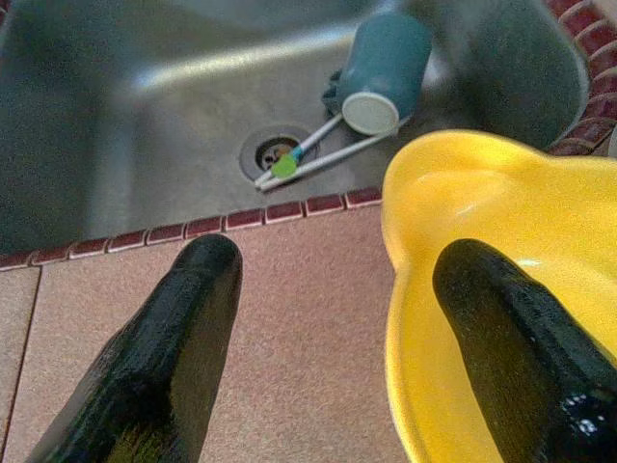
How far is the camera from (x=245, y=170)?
0.406 metres

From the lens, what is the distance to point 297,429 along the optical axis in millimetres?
141

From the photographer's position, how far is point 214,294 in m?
0.080

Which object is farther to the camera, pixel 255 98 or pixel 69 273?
pixel 255 98

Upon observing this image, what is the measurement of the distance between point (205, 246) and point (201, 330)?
0.092ft

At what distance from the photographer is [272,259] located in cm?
17.2

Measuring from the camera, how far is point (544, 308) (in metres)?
0.070

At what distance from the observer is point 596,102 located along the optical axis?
21.0cm

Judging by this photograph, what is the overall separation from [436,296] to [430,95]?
345mm

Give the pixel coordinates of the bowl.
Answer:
[482, 210]

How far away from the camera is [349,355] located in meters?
0.150

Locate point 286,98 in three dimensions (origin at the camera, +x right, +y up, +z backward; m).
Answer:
(-0.028, 0.147, -0.436)

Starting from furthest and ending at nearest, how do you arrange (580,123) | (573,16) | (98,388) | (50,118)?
(50,118) → (573,16) → (580,123) → (98,388)

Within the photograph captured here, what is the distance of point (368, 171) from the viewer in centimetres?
37.4

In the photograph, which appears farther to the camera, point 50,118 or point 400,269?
point 50,118

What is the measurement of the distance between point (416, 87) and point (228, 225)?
24.3 centimetres

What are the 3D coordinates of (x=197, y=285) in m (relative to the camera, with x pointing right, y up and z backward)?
(-0.023, -0.011, -0.076)

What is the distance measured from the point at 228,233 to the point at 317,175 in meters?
0.217
